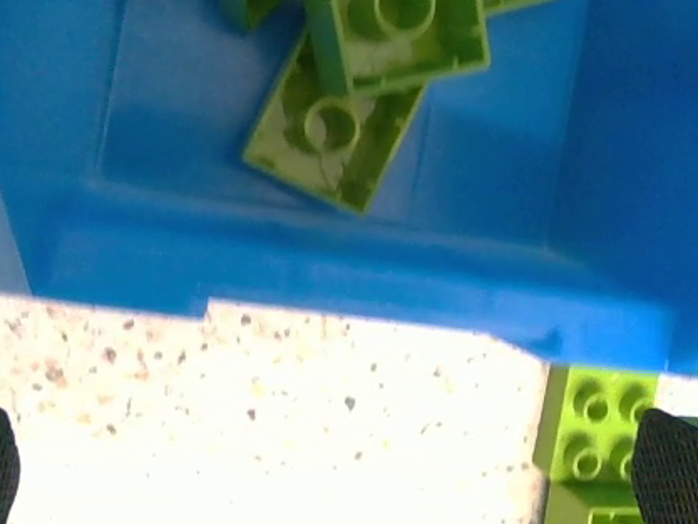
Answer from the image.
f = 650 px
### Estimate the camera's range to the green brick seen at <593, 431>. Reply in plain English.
Its depth is about 20.0 centimeters.

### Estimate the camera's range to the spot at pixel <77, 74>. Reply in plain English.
Its depth is about 11.8 centimeters.

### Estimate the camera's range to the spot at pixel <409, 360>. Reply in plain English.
Its depth is about 19.1 centimeters.

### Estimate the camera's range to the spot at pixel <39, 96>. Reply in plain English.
Its depth is about 9.1 centimeters.

